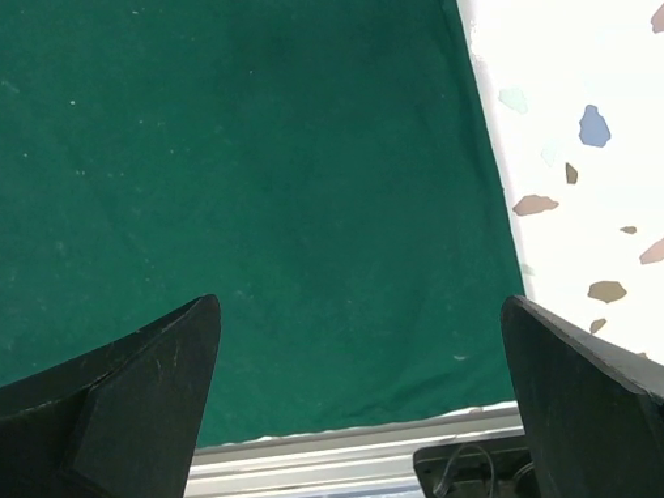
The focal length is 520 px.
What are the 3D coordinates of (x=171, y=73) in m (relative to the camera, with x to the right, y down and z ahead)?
(-0.066, -0.072, 0.215)

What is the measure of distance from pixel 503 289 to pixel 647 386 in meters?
0.195

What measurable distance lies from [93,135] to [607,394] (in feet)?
0.745

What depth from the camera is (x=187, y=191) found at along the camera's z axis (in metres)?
0.247

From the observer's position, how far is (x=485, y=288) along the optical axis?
0.270 metres

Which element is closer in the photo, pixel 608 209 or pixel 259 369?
pixel 608 209

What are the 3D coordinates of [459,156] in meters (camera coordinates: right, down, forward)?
(0.057, -0.041, 0.226)

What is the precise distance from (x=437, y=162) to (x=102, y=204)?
161mm

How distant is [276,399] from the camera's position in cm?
33.6

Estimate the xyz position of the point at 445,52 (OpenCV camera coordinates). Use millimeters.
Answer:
(45, -78, 200)

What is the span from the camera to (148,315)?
29.8 cm

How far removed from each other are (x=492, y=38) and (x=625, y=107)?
0.219 feet

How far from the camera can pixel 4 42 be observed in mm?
213

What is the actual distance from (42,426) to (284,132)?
0.173 meters

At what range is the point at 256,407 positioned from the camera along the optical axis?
0.342 m

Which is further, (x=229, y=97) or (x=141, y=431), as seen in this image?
(x=229, y=97)

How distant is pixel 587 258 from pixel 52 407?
9.92 inches

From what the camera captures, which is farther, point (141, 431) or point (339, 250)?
point (339, 250)

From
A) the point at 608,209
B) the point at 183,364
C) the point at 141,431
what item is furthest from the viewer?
the point at 608,209

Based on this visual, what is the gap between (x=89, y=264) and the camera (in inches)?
10.94

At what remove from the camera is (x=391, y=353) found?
0.304 m

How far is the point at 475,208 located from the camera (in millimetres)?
241

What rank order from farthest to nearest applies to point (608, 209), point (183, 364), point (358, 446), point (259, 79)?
point (358, 446)
point (608, 209)
point (259, 79)
point (183, 364)
